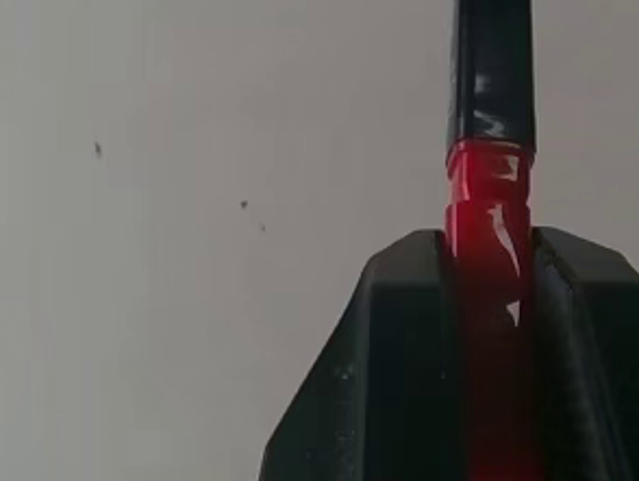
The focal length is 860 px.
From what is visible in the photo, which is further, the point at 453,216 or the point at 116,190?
the point at 116,190

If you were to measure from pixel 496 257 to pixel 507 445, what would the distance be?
0.062 ft

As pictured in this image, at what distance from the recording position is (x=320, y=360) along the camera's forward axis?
75mm

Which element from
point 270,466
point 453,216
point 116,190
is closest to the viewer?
point 270,466

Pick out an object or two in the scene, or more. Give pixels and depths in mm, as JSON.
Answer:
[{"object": "red cap", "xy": [492, 321], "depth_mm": 87}]

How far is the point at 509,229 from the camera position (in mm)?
90

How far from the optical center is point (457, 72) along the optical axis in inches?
3.96

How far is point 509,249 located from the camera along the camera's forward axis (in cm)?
8.9

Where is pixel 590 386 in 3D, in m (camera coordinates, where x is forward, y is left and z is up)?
(0.067, -0.021, -0.012)

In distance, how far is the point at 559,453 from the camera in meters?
0.075

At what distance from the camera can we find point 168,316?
0.565 ft

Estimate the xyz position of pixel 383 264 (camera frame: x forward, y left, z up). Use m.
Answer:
(0.084, -0.006, -0.002)

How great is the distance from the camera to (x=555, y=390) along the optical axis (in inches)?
3.03

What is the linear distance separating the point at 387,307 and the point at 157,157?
134 mm

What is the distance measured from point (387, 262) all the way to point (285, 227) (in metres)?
0.090

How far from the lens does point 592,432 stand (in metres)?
0.065
